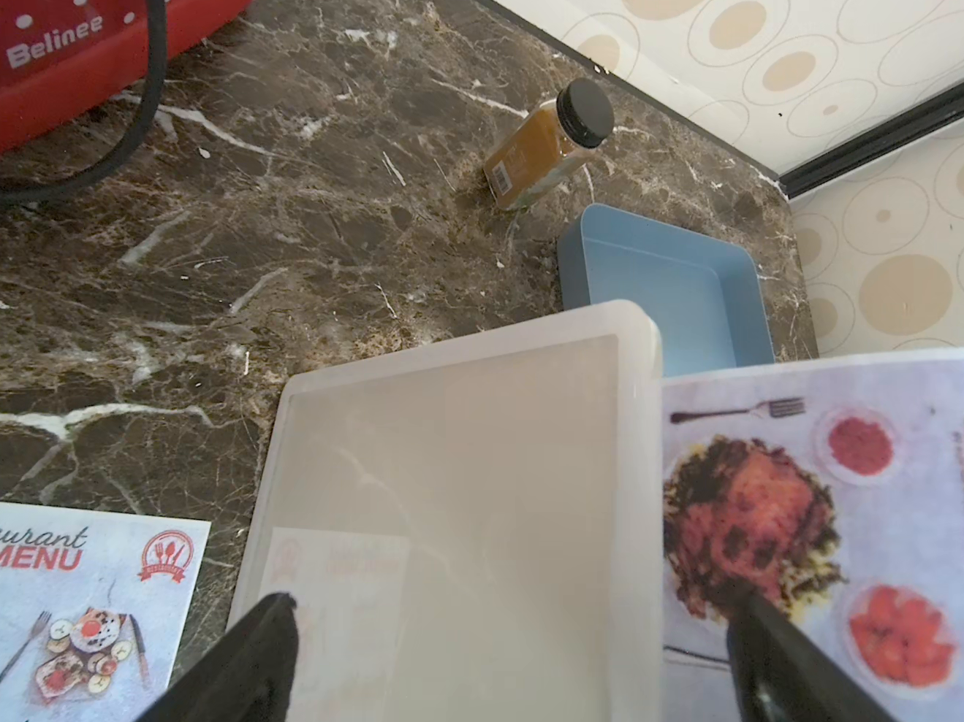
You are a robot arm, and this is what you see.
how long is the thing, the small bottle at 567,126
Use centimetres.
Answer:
About 10.7 centimetres, I think.
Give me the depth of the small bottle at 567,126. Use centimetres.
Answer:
Approximately 33.1 centimetres.
